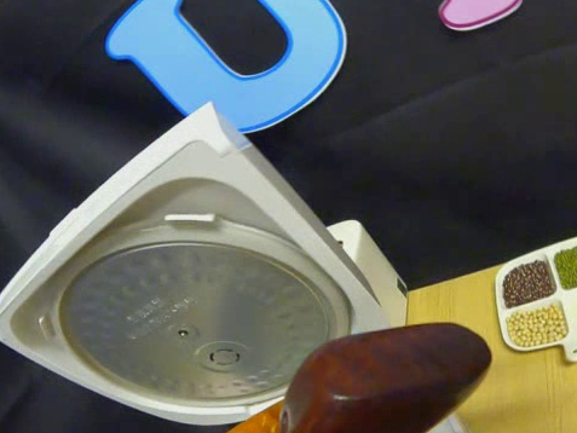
Question: depth of pixel [347, 94]
(in inches) Tell me briefly.
Answer: Roughly 19.3 in.

Question: what depth is pixel [290, 1] at
(in inches) Tell me briefly.
Answer: Somewhere near 16.5 in.

Question: Camera distance of pixel [59, 197]? (in inches) Tell me briefly.
Answer: The depth is 26.7 in.

Question: the depth at pixel [220, 160]? (in inches) Tell me briefly.
Answer: Roughly 5.9 in from the viewpoint.

Question: Which of pixel [323, 201] and pixel [486, 151] is the camera farther from? Tell me briefly.
Answer: Farther: pixel [323, 201]

